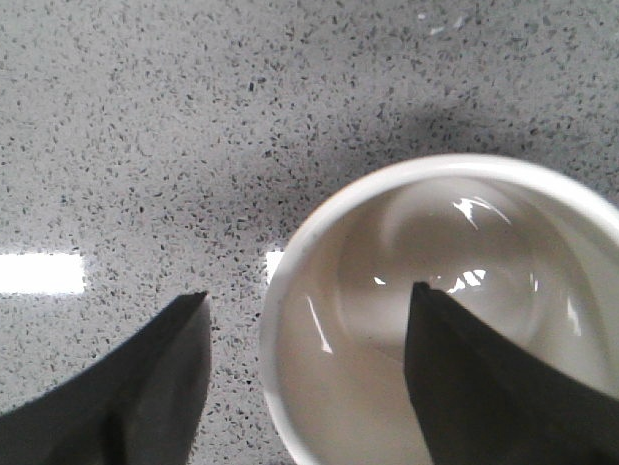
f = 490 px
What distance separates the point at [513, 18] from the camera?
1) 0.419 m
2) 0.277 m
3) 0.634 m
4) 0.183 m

4

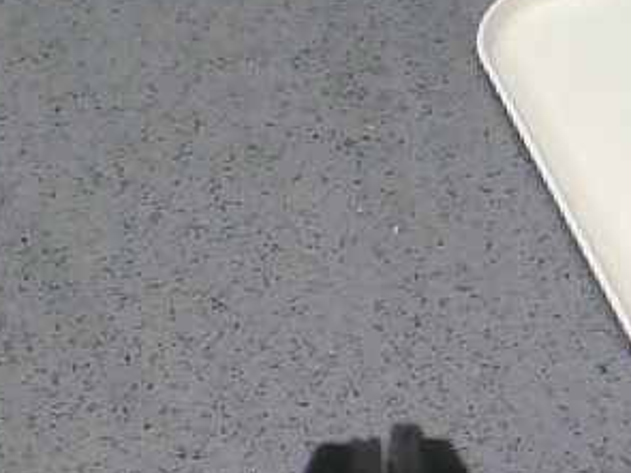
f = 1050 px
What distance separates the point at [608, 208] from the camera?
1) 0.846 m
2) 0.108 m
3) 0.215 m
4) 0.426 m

4

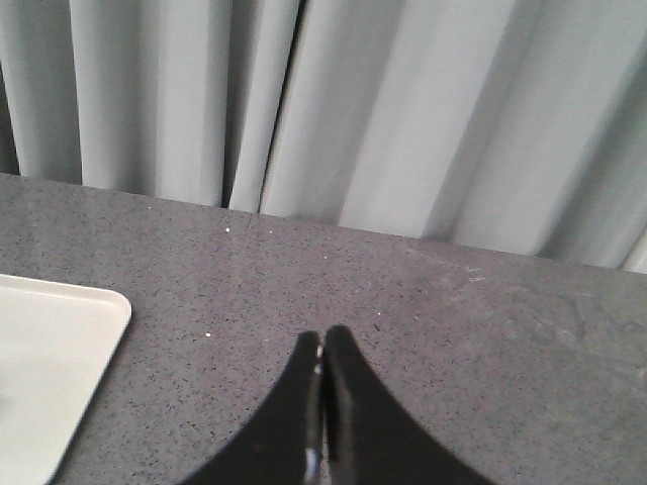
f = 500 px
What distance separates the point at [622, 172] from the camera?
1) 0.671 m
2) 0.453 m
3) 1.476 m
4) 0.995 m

1

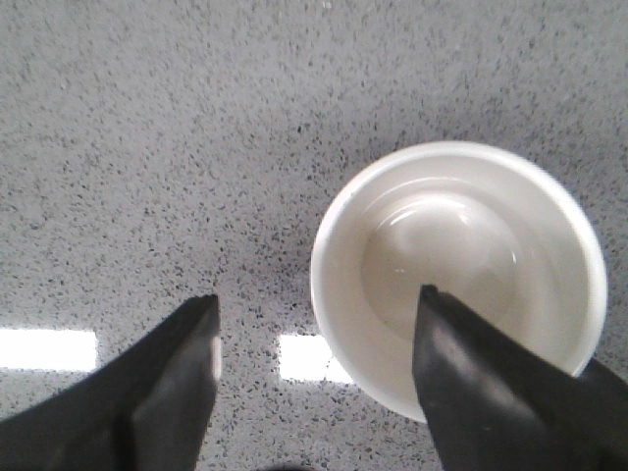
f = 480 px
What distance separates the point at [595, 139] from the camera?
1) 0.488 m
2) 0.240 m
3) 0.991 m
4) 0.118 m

2

